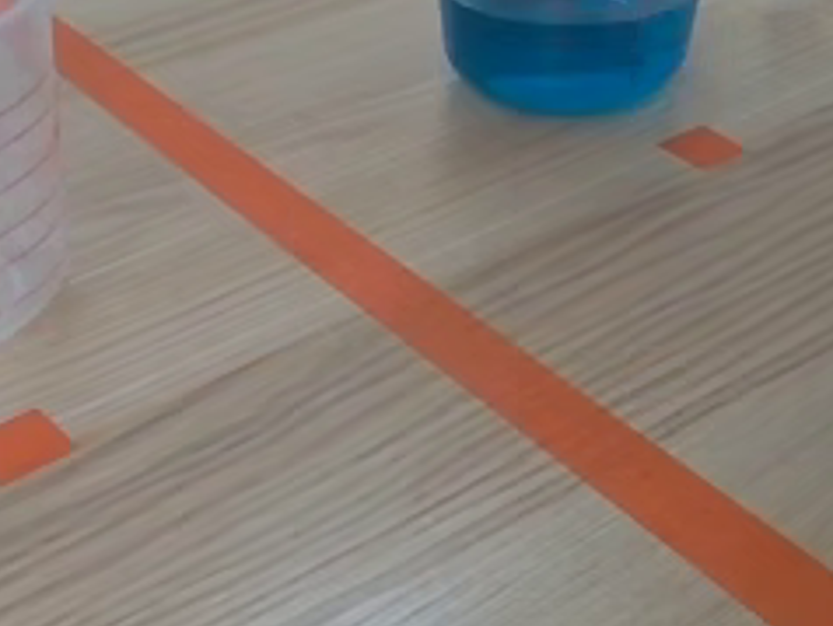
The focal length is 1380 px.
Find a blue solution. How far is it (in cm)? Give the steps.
Pixel: (547, 47)
Endpoints: (447, 38), (695, 16)
Apparent size = sqrt((695 - 447)^2 + (38 - 16)^2) = 249 px
True size ≈ 7.4 cm
Distance from the camera = focal length * true size / apparent size = 1380 * 7.4 / 249 = 41.0 cm
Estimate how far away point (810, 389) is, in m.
0.310
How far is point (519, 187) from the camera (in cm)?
39.0
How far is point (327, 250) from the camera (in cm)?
36.8
